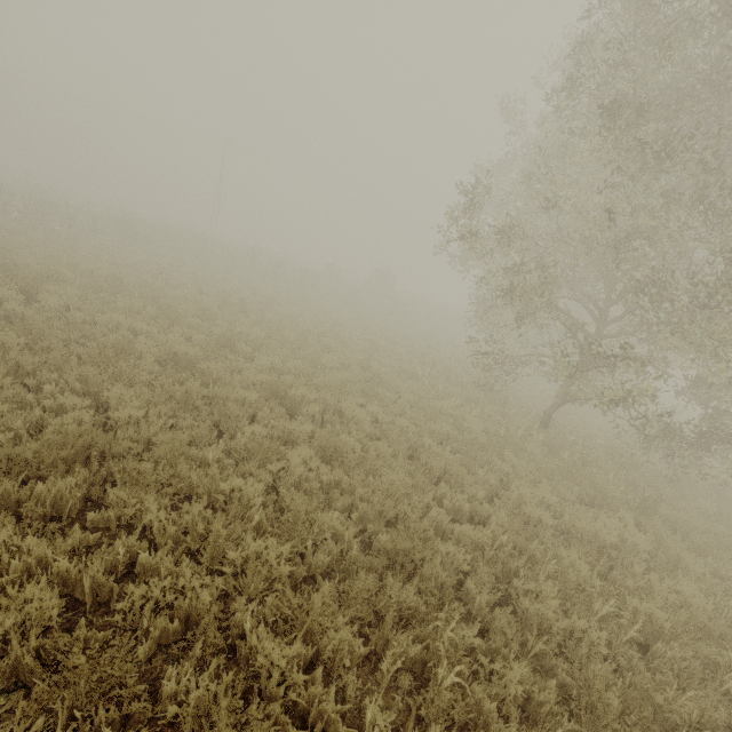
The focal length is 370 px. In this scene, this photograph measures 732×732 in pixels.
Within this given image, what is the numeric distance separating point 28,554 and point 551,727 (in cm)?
537

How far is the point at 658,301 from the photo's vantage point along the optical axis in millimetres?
7934

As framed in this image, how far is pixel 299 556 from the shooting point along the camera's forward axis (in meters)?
4.39

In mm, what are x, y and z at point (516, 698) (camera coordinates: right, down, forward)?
(1532, 3385, 3729)

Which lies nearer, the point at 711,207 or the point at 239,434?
the point at 239,434

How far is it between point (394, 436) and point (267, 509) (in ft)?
10.7

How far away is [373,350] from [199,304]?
7350 millimetres

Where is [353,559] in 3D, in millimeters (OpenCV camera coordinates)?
(-159, 2572, 4855)

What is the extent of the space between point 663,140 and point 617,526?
7264mm

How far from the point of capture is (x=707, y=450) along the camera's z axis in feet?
30.9

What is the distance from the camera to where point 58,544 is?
359 cm

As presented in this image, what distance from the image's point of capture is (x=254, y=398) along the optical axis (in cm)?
737

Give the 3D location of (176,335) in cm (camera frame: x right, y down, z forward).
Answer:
(-477, -76, 922)

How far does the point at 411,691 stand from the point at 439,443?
5.59 m

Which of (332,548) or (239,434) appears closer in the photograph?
(332,548)

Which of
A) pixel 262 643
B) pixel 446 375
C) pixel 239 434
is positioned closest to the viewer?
pixel 262 643

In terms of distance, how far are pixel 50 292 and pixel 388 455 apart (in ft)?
33.4

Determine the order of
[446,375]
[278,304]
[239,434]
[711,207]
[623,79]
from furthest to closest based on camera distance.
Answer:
[278,304] > [446,375] > [623,79] > [711,207] > [239,434]

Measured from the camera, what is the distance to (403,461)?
7258 mm

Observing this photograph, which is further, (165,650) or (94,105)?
(94,105)

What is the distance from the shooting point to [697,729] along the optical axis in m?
3.45
